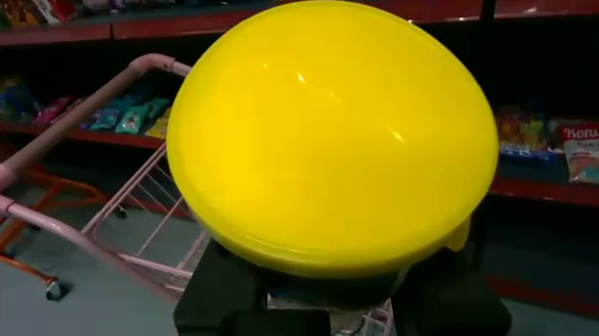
If I'm looking through this camera, how far away is pixel (517, 133), in centimeters? Tell me briefly.

It's roughly 78.7 centimetres from the lens.

Pixel (118, 173) vs pixel (560, 289), which is nearer the lens? Tell me briefly.

It looks like pixel (560, 289) is nearer.

From this vantage point, how far off is pixel (227, 21), in centimeters? Tell me briefly.

It's about 70.0 centimetres away.

I'd like the distance from the camera to pixel (549, 249). In centimeters, please. Tell me briefly.

About 100.3 centimetres from the camera.

Of pixel (540, 264) and pixel (82, 112), which is a longer way from the camera? Tell me briefly.

Farther: pixel (540, 264)

